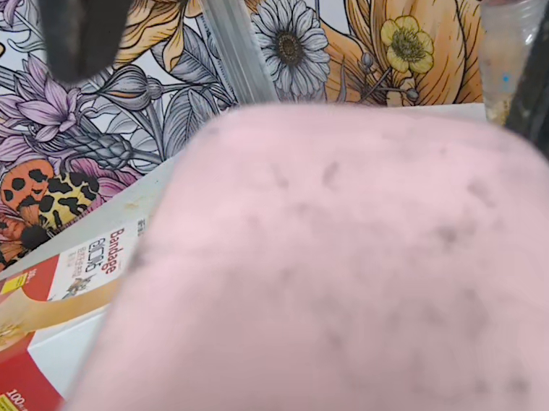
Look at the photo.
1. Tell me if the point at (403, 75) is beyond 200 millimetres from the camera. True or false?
true
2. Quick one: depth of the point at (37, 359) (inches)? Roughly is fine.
~10 inches
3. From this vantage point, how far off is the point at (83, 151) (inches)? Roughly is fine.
~22 inches
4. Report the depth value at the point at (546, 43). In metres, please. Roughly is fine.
~0.08 metres
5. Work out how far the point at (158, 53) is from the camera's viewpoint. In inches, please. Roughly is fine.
~24 inches
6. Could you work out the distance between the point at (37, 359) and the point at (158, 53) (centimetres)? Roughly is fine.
~42 centimetres
